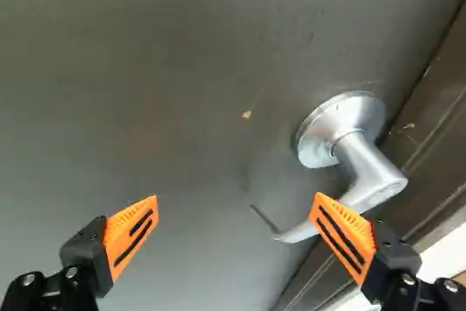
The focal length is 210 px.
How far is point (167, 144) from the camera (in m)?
0.170
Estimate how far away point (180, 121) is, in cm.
15.8
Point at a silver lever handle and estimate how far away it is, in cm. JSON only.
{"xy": [339, 134], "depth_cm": 18.3}
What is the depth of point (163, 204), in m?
0.220
